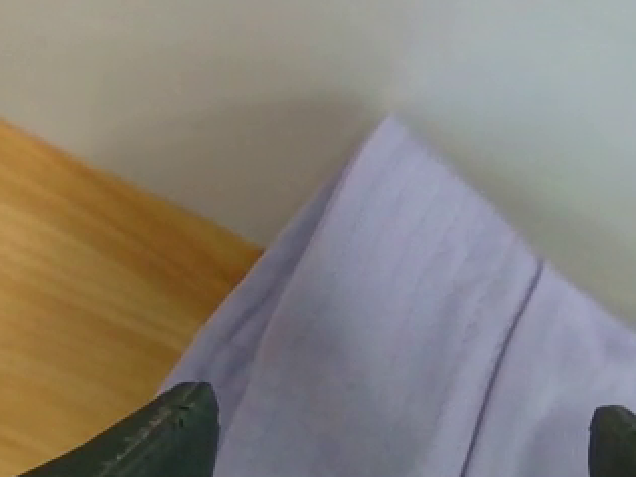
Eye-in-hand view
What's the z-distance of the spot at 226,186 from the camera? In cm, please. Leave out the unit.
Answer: 28.1
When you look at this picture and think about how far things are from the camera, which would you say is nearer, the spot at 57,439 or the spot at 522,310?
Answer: spot at 522,310
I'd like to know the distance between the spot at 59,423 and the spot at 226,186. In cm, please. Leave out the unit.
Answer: 9.0
